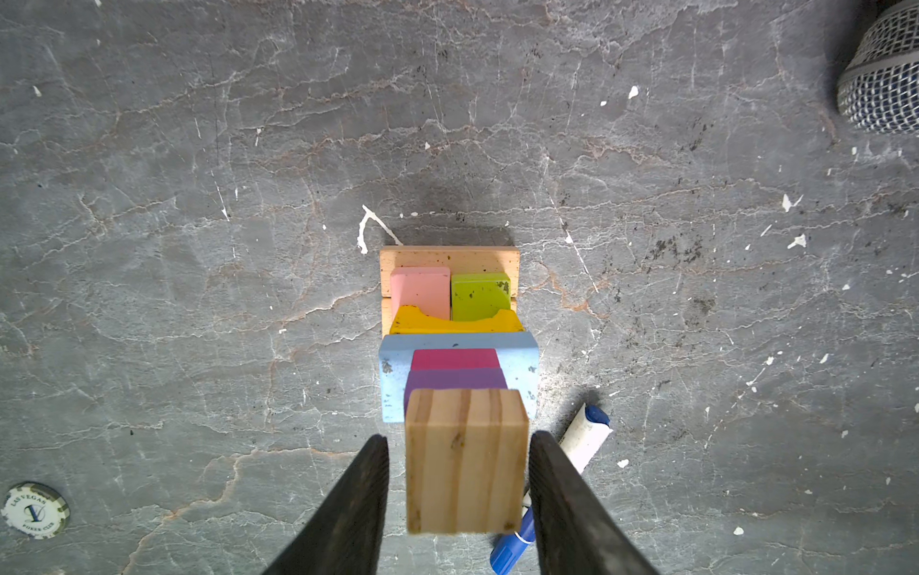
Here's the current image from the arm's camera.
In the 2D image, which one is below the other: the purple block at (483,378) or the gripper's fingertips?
The gripper's fingertips
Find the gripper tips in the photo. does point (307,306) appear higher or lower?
Higher
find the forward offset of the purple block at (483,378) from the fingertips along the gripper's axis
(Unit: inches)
About 0.5 in
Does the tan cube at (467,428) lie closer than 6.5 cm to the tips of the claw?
Yes
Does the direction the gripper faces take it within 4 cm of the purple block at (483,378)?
Yes
